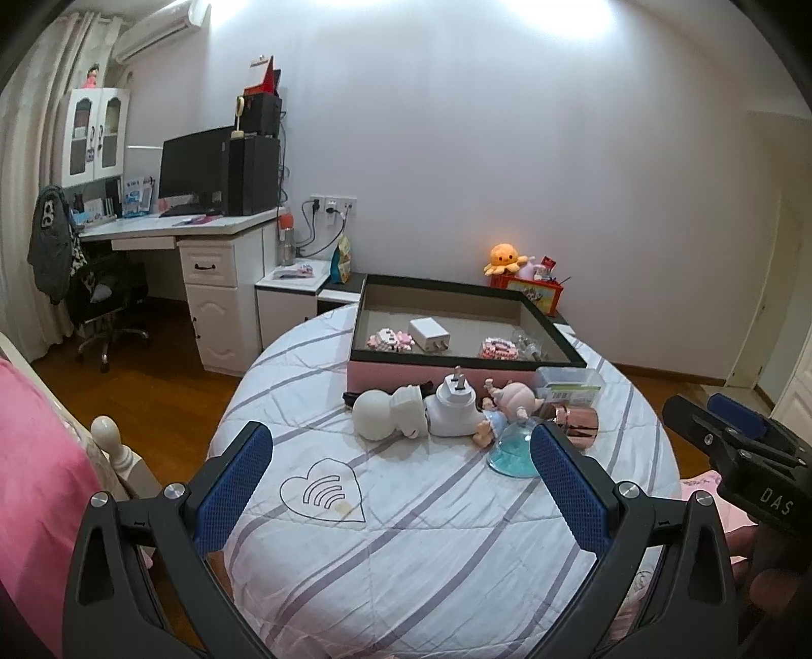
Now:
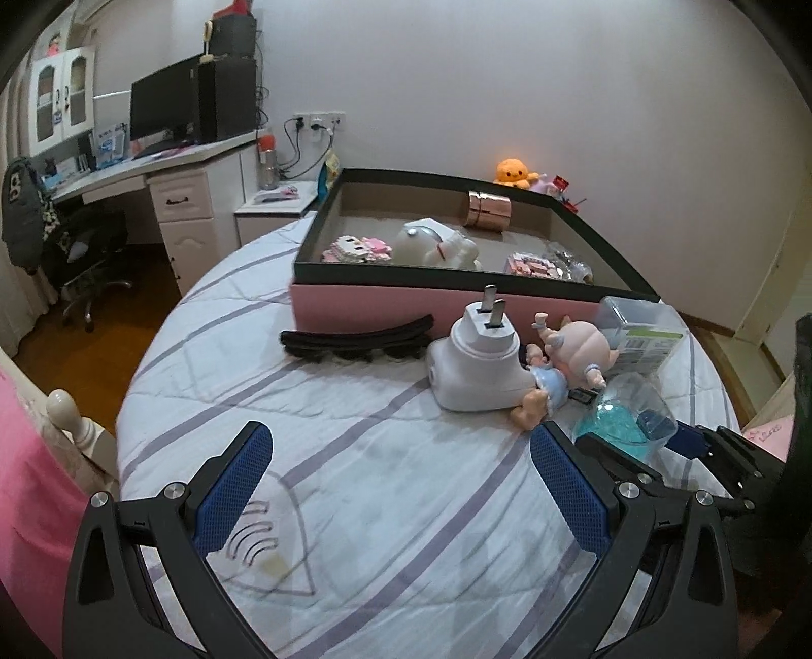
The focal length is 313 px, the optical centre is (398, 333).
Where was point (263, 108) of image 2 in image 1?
[283, 187]
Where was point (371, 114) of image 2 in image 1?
[380, 201]
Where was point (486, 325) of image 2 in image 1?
[455, 388]
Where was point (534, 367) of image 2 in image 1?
[485, 411]
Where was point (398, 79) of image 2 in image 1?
[404, 169]
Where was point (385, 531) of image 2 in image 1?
[403, 491]
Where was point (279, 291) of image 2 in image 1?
[330, 363]
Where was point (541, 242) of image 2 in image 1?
[511, 327]
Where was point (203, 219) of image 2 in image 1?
[227, 287]
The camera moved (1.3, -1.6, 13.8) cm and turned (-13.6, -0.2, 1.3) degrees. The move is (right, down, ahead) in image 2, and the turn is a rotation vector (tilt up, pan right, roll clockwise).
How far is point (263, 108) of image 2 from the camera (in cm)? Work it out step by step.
In image 1: (283, 187)
Lens distortion: too large to triangulate
Estimated depth: about 108.2 cm
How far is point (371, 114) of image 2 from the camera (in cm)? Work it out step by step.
In image 1: (380, 201)
Lens distortion: too large to triangulate
Estimated depth: about 112.2 cm
